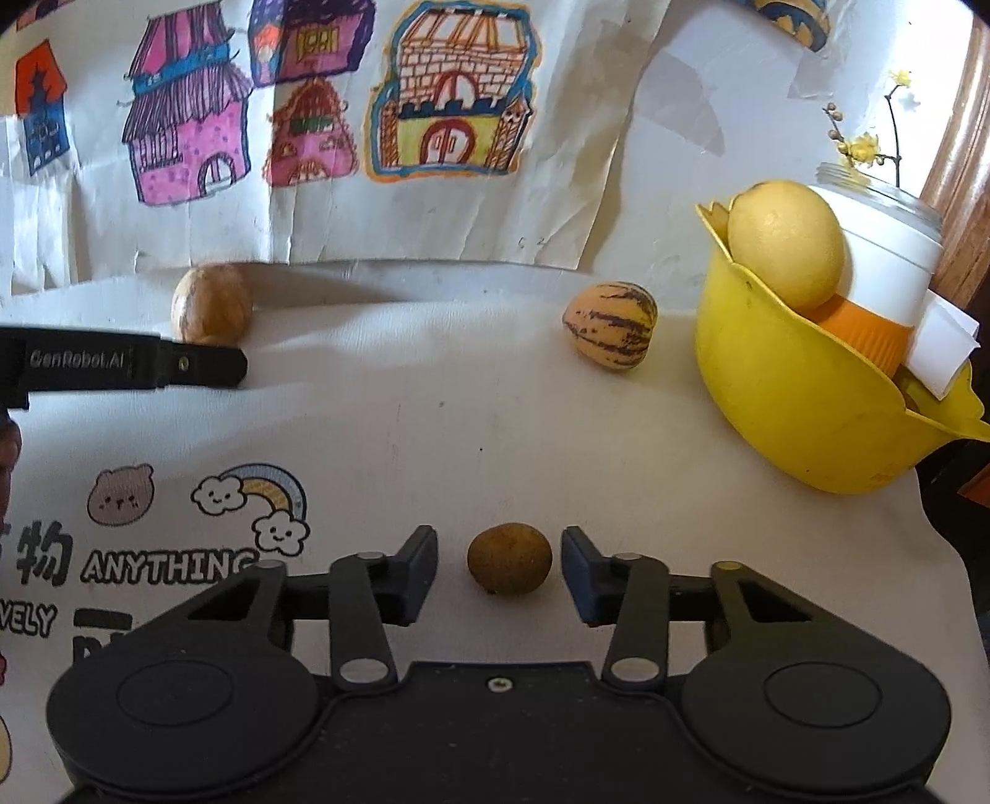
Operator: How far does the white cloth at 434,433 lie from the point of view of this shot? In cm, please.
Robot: 20.7 cm
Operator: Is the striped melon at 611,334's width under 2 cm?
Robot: no
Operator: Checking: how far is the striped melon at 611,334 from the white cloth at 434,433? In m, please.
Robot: 0.104 m
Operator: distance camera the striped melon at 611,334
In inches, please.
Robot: 9.1 in
